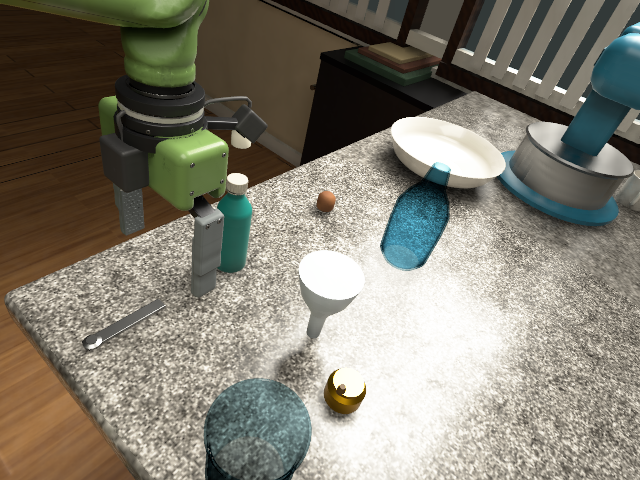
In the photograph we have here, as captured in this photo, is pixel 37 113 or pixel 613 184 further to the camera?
pixel 37 113

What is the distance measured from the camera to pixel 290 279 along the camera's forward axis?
0.751m

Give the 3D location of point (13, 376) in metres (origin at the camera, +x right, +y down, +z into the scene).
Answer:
(-1.037, 0.462, 1.423)

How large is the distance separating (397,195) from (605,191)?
54.3 centimetres

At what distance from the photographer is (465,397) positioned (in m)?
0.642

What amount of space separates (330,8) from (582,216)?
169.0 cm

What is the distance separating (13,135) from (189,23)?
2.759 metres

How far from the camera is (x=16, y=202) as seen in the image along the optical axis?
203.2 cm

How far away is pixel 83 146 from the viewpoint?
8.149ft

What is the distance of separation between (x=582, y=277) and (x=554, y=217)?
23.1 cm

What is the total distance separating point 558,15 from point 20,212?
2.452m

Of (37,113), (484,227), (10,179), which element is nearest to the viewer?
(484,227)

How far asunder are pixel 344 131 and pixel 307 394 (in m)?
1.644

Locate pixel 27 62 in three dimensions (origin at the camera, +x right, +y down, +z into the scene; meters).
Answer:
(-2.172, -1.318, 3.125)

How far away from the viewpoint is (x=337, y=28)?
2.185 metres

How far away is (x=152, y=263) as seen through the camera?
713 mm

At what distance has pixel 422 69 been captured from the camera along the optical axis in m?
1.963

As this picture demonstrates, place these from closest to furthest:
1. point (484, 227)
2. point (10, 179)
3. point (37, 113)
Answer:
point (484, 227)
point (10, 179)
point (37, 113)

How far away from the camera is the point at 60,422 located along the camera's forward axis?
1.347 m

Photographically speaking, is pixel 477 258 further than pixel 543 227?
No

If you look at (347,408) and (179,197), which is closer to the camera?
(179,197)

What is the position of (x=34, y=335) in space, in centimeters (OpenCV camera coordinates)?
(-39.4, 13.2, 58.1)

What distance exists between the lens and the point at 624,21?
1.469m
